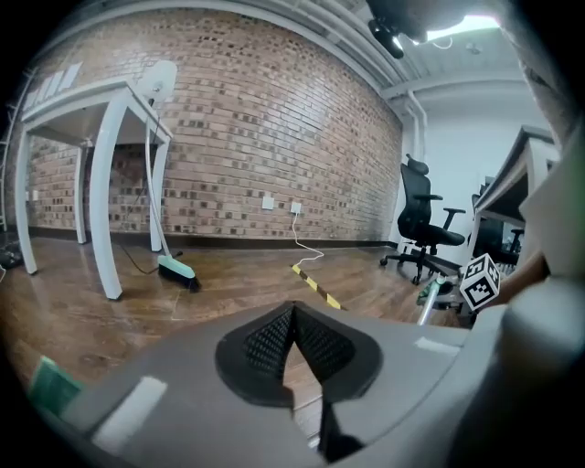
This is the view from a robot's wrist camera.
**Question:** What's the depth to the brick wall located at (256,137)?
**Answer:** It's 883 millimeters away.

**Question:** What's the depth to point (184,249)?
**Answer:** It's 829 millimeters away.

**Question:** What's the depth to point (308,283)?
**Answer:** It's 718 millimeters away.

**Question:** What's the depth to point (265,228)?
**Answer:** It's 1099 millimeters away.

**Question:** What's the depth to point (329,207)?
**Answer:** It's 1358 millimeters away.

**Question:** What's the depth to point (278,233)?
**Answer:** It's 1167 millimeters away.

